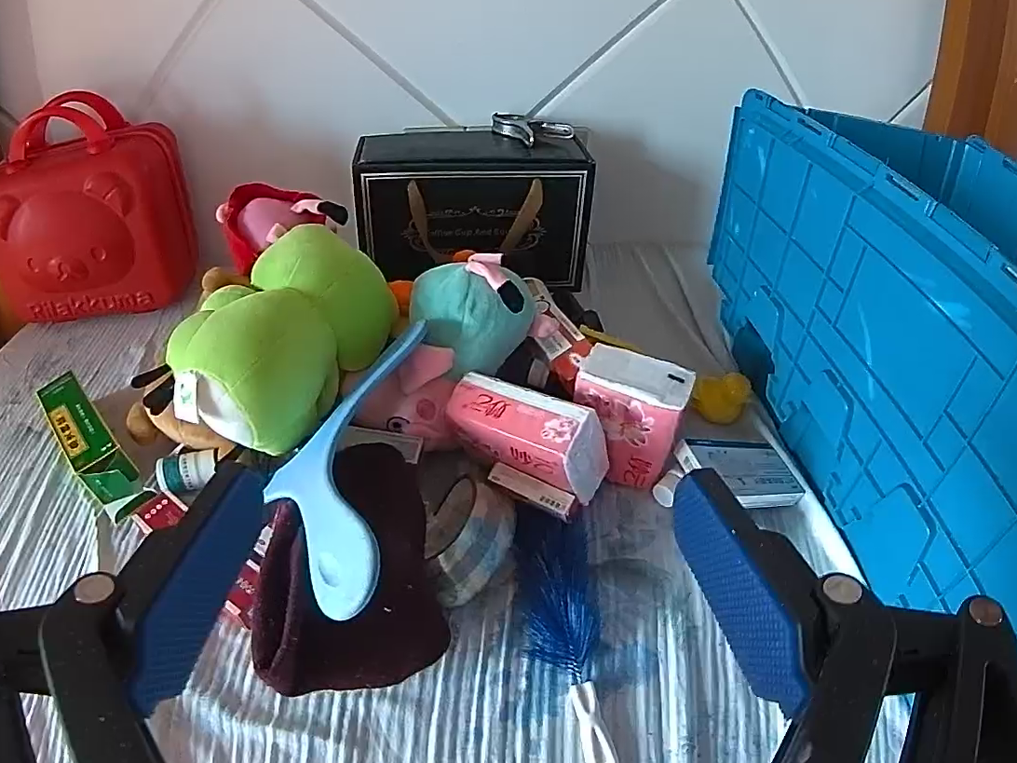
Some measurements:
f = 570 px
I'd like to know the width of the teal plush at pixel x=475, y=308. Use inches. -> 4
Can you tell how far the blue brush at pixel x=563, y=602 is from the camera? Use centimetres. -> 36
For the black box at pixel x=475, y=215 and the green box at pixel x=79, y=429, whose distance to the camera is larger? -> black box
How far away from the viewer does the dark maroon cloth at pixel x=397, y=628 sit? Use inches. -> 12
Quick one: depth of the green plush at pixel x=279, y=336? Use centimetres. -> 38
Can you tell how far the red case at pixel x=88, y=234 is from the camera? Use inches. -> 21
